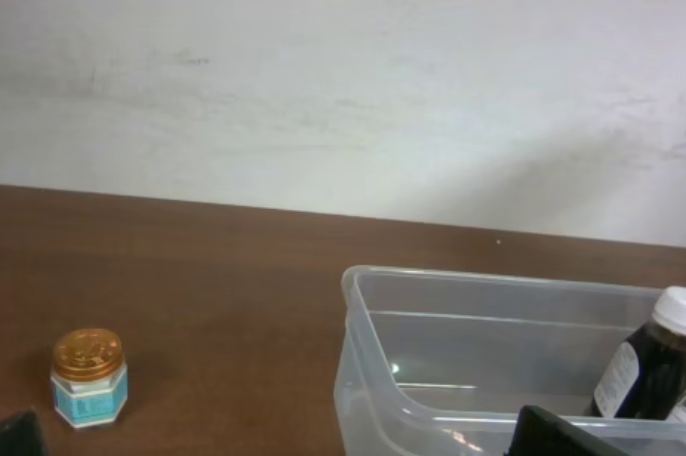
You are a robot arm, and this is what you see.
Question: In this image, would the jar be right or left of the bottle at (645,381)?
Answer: left

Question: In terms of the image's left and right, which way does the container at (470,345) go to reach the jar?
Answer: left

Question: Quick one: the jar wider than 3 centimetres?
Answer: yes

